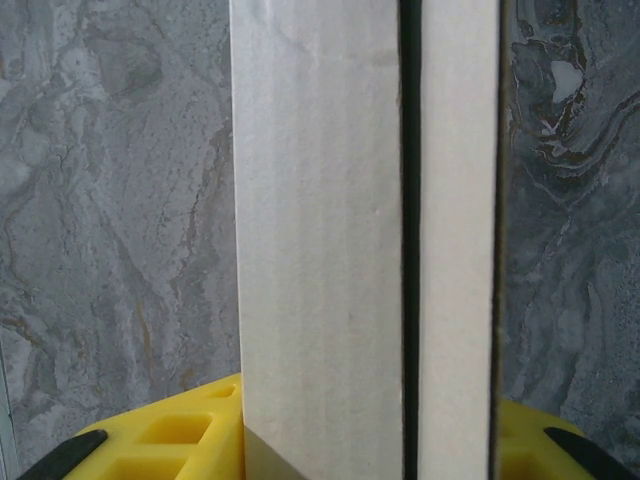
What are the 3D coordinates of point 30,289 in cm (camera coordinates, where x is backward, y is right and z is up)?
(-17.8, -13.4, -2.3)

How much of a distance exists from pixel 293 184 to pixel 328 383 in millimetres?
32

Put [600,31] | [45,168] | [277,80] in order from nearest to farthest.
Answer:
1. [277,80]
2. [45,168]
3. [600,31]

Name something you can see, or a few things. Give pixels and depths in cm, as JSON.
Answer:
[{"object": "paper box", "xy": [329, 230], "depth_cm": 6.1}]

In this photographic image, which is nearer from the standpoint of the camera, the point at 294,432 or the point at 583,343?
the point at 294,432

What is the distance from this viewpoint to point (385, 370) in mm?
62

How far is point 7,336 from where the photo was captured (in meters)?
0.178

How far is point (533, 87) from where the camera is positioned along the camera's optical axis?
202mm

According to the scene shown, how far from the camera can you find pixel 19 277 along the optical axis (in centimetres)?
17.8

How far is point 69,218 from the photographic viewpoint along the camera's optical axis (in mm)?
179

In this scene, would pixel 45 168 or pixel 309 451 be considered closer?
pixel 309 451

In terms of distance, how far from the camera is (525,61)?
0.201 metres

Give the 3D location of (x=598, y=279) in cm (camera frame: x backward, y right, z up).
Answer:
(-21.2, 15.2, -2.1)

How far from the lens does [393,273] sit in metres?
0.060

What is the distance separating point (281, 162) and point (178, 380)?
0.538 feet

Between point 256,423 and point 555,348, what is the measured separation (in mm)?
204

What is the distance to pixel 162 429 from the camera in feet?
0.230

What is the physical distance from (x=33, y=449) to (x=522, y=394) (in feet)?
0.811
